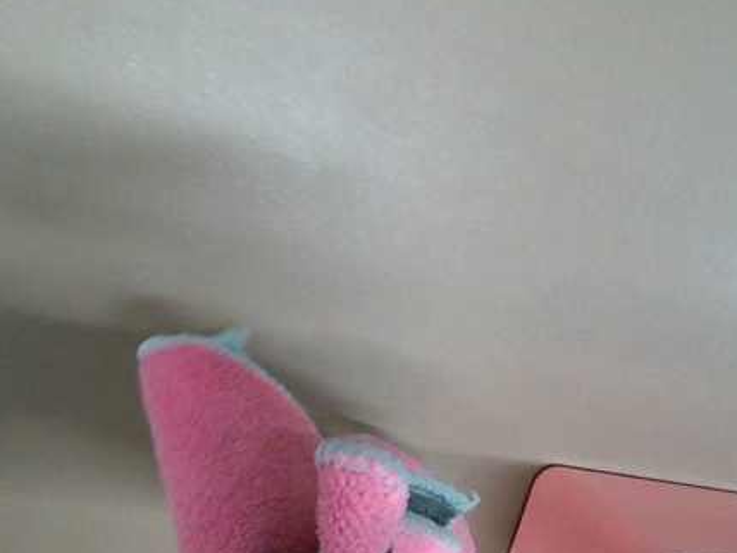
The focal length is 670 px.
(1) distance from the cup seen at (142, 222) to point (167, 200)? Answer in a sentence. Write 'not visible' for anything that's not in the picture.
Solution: not visible
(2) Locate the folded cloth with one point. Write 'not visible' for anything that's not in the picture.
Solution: (231, 478)
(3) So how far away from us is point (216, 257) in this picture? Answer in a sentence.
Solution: I'd estimate 26.8 cm.
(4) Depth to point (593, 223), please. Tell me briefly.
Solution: Around 30.5 cm.
